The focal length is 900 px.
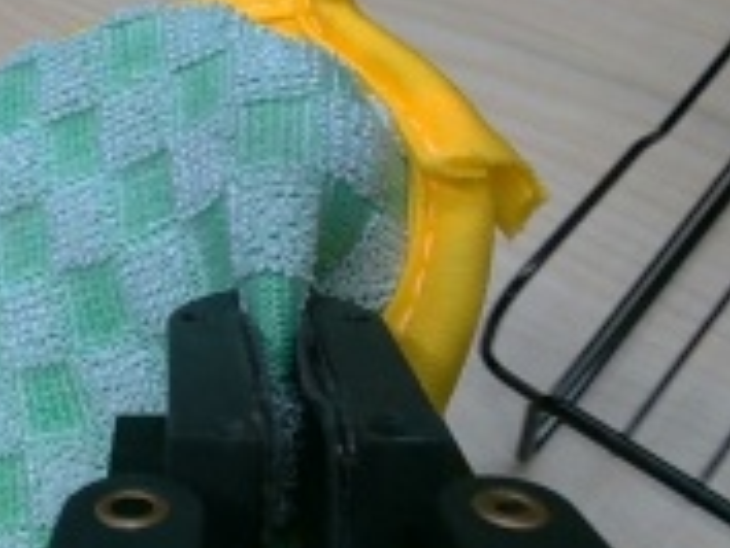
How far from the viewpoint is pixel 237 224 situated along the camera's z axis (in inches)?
3.92

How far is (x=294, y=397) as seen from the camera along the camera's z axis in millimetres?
92

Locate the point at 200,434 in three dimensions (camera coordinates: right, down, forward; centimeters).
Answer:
(-1.4, 1.3, 7.3)

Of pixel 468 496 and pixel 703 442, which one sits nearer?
pixel 468 496

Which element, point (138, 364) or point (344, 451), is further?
point (138, 364)

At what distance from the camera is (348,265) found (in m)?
0.107

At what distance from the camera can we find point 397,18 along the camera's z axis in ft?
1.108

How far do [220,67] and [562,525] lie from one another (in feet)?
0.216

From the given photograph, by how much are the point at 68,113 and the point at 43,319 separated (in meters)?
0.030

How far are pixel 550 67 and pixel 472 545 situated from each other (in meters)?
0.274

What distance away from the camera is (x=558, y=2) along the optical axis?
1.108 ft

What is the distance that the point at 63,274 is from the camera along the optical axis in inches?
4.33

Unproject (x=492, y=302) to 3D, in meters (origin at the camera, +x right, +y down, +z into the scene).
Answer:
(0.036, 0.009, 0.274)

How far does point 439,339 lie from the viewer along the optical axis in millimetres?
110

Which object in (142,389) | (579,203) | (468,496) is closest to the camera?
(468,496)

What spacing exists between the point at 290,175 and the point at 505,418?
0.171m

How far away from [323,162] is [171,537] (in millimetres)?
49

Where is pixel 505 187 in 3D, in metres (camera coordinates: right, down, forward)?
(0.017, -0.011, 0.119)

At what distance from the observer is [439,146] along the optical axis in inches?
4.47

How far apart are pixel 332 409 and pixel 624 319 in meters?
0.203

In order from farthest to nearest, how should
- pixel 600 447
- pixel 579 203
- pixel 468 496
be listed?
1. pixel 579 203
2. pixel 600 447
3. pixel 468 496

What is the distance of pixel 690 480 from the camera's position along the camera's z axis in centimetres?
24.4

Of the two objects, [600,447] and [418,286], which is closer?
[418,286]
